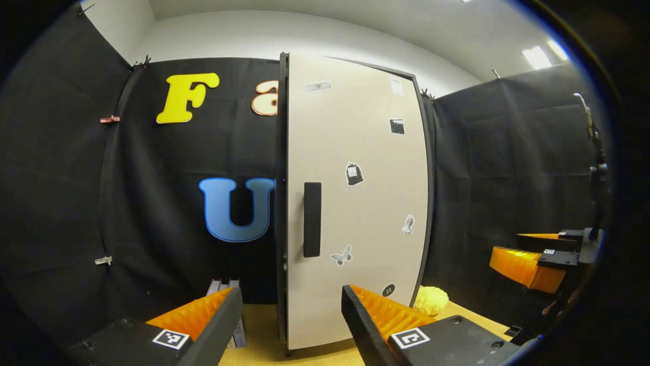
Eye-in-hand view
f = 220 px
Along the viewing direction, how far away is the spot at (x=254, y=246)? No need to be exact. Tell me briefly. Approximately 31 in.
I need the actual distance from the spot at (x=297, y=84) to the spot at (x=254, y=246), not the on-screen one. No need to be exact. Tell me briefly. Just about 28 in.
What's the range from the camera to the spot at (x=215, y=123)? No need to be exact. Tell me briefly. Roughly 31 in from the viewpoint.
Is the spot at (x=463, y=174) nearer than 80 in to the camera or not? Answer yes or no. Yes.
